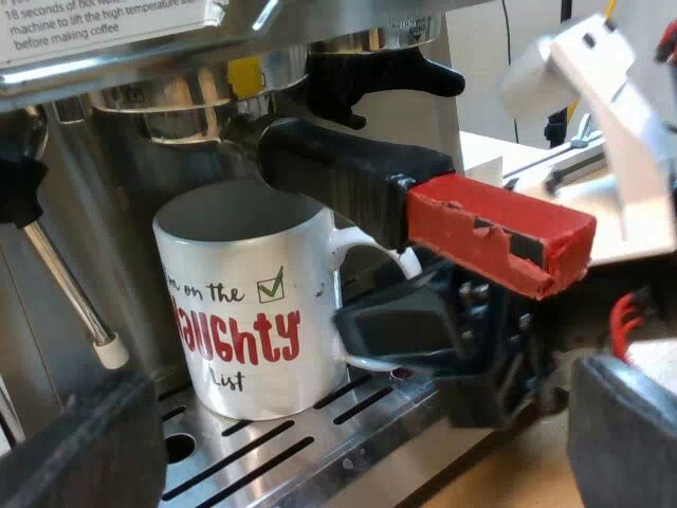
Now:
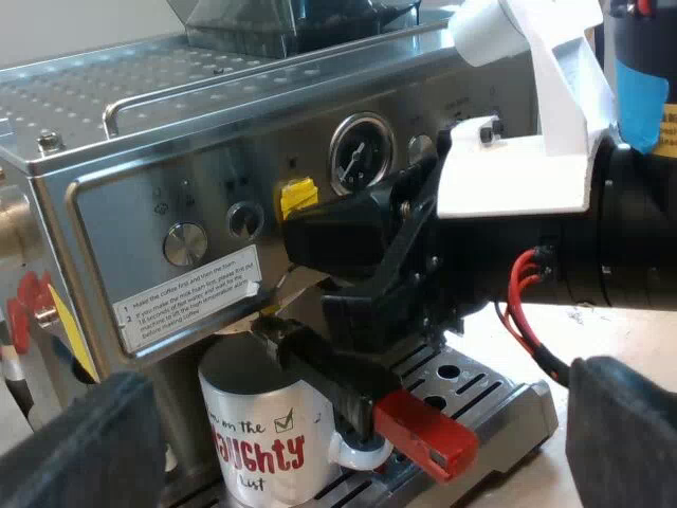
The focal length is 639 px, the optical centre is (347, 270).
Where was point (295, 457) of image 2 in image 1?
[287, 343]
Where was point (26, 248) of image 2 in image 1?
out of view
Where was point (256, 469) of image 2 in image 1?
[232, 358]
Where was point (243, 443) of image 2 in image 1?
[214, 319]
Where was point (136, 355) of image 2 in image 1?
[5, 78]
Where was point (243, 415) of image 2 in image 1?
[212, 273]
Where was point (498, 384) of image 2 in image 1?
hidden
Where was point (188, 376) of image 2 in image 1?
[143, 239]
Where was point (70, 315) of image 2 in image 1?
out of view
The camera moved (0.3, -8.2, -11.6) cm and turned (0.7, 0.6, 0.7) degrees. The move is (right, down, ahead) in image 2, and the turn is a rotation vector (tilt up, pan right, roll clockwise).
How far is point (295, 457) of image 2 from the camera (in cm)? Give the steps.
Match in image 1: (287, 343)
Lens distortion: small
Corrected for the turn = (287, 343) rotated by (-0.7, -0.6, -0.7) degrees = (281, 352)
Shift in y = 352 − 457 = -105 px
Pixels from centre = 352 − 270 = 82 px
Depth = (focal length × move down − pixels from centre × move ahead) / shift = (639 × (-8.2) − 82 × (-11.6)) / (-105) = (-5239.8 − (-951.2)) / (-105) = -4288.6 / (-105) = 40.8 cm
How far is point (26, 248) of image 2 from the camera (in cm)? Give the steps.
Match in image 1: out of view, so can't triangulate
Depth ≈ 28.5 cm
